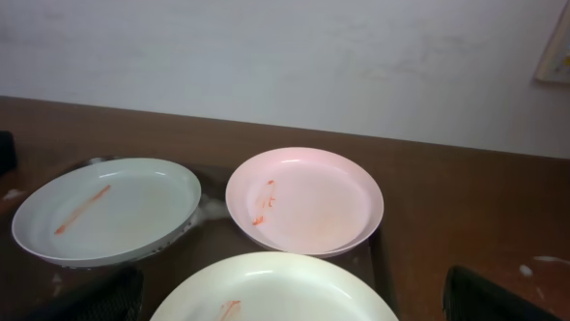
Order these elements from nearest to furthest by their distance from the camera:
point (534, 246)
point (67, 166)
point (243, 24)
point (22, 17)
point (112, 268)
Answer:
1. point (112, 268)
2. point (534, 246)
3. point (67, 166)
4. point (243, 24)
5. point (22, 17)

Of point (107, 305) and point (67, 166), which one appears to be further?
point (67, 166)

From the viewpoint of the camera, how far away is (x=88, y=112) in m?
0.621

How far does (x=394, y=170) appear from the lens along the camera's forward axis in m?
0.500

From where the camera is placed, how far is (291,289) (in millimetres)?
279

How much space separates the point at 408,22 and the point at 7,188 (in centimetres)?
62.1

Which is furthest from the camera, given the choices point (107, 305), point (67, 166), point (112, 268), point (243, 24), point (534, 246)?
point (243, 24)

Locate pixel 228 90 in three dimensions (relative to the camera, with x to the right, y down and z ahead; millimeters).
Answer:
(-109, -136, 615)

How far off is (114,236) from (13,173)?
8.50 inches

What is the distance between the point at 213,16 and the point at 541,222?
590 mm

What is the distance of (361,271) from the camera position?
1.015ft

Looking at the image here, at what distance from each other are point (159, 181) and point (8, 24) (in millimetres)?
507

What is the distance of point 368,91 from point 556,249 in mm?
359

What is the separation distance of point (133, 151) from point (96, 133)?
0.337ft

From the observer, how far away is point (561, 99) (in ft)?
1.753

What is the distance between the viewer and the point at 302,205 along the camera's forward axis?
389mm

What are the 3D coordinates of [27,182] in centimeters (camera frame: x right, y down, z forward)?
(-33.3, 2.8, 40.8)

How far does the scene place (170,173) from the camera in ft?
1.403

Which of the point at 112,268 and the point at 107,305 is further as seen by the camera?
the point at 112,268

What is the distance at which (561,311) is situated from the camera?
0.284m

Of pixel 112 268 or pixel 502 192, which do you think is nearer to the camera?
pixel 112 268

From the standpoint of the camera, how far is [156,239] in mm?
315

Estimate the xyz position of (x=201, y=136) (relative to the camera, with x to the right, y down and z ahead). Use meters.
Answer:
(-0.148, -0.042, 0.561)
